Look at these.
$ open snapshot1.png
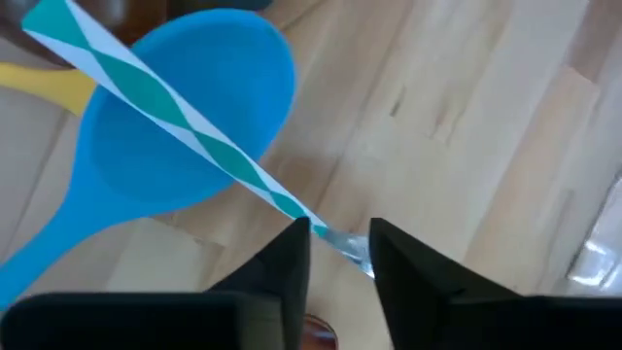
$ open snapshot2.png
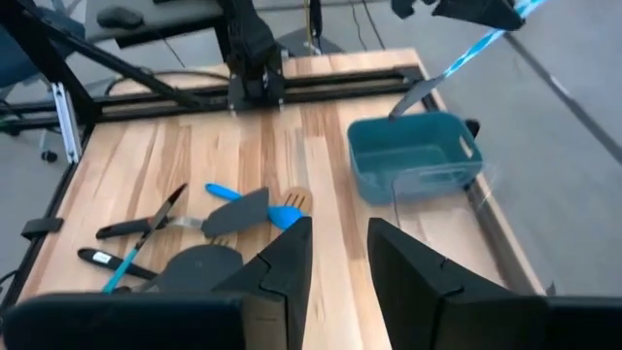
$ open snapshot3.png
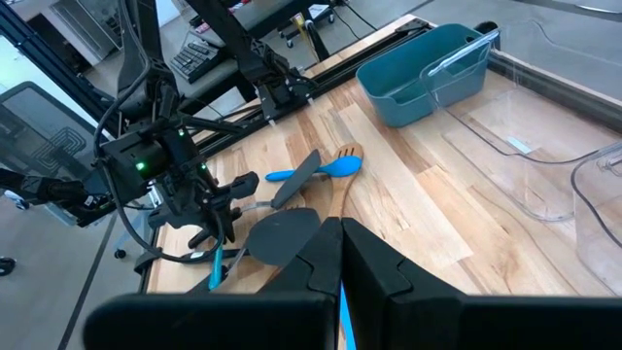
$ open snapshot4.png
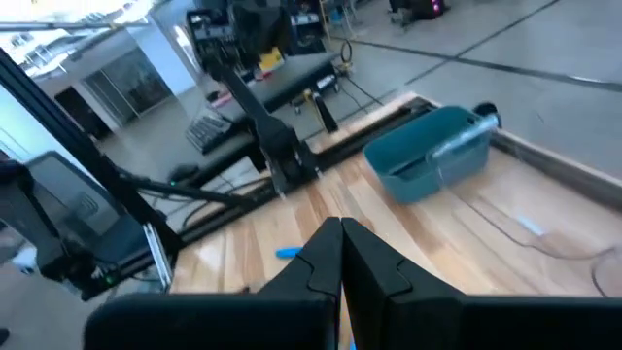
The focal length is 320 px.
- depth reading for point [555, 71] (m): 2.243
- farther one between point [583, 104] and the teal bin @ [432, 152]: point [583, 104]
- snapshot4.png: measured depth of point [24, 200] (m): 0.729
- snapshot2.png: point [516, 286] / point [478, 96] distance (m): 1.900
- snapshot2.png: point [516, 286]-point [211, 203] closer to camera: point [516, 286]
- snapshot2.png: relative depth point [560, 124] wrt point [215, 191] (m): 1.295
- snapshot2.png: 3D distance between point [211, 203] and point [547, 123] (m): 2.089
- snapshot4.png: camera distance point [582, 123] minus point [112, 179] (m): 1.040
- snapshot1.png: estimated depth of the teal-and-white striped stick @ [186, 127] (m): 0.095
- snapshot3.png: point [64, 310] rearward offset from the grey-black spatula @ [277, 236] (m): 1.636
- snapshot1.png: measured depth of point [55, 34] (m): 0.078
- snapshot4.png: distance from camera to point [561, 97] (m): 1.983
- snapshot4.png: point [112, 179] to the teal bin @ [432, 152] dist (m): 0.665
